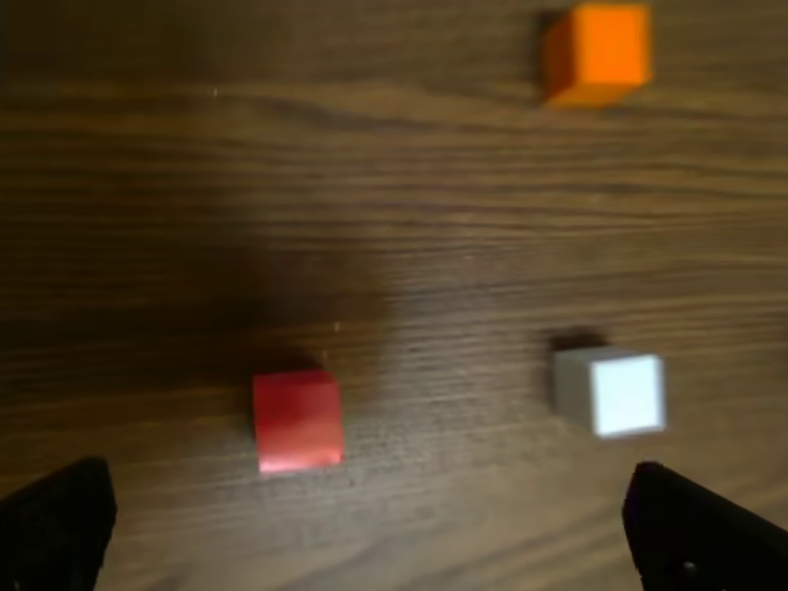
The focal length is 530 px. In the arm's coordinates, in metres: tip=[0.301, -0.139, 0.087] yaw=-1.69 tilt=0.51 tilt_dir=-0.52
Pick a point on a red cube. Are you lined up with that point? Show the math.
Red cube: pixel (296, 421)
Where the gripper would land: (319, 411)
Offset right in the image ≈ -0.008 m
Offset up in the image ≈ -0.003 m
Image right, in the arm's axes = (cos(yaw), sin(yaw)) = (cos(-1.69), sin(-1.69)) = (-0.119, -0.993)
Image up, in the arm's axes = (-sin(yaw), cos(yaw)) = (0.993, -0.119)
Move = offset right × image right + offset up × image up = -0.008 × (-0.119, -0.993) + (-0.003) × (0.993, -0.119) = (-0.002, 0.008) m
Goal = tip + move = (0.301, -0.139) + (-0.002, 0.008) = (0.299, -0.131) m
Length of the move = √((-0.002)² + 0.008²) = 0.008 m
Lined up (within 0.02 m)? 0.008 < 0.02, so yes
